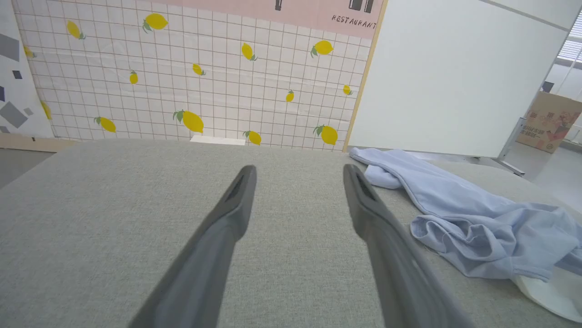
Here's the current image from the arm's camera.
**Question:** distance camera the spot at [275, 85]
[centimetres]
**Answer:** 89 centimetres

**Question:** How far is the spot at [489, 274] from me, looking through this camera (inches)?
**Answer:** 9 inches

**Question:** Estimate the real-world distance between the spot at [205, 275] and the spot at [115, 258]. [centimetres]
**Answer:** 22 centimetres

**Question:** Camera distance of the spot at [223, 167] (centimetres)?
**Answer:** 37 centimetres

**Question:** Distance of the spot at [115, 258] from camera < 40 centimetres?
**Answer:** yes

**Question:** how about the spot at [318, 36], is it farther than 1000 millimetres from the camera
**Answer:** no

